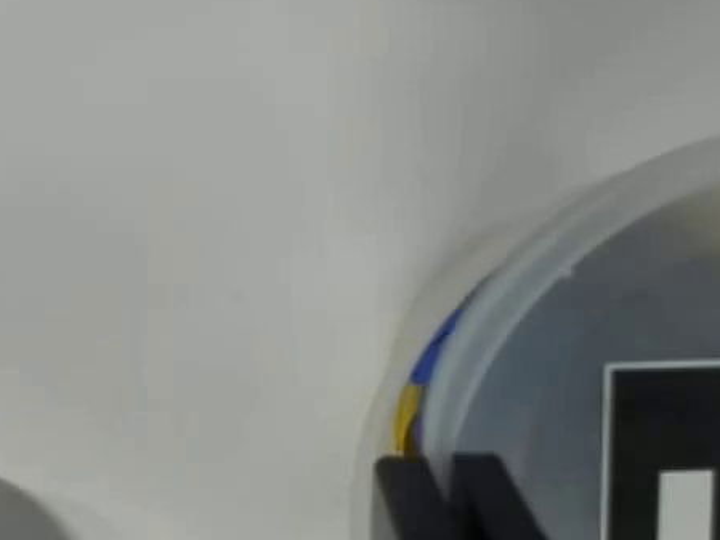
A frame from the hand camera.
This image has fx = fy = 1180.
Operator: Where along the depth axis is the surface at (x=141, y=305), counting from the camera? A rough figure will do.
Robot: 0.26m
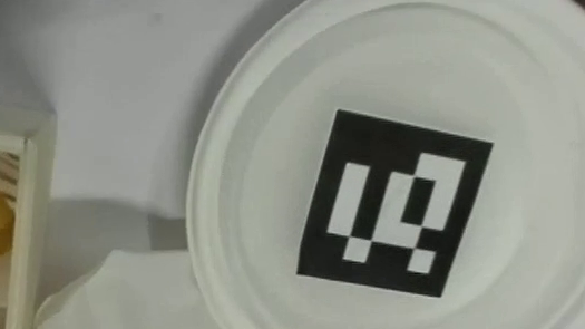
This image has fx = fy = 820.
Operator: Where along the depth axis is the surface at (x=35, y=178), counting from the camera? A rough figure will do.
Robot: 0.21m
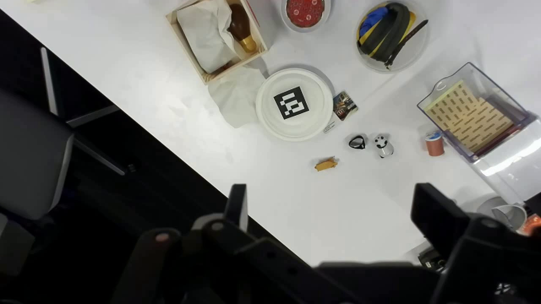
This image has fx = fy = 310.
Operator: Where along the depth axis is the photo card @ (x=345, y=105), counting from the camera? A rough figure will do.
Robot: 0.62m
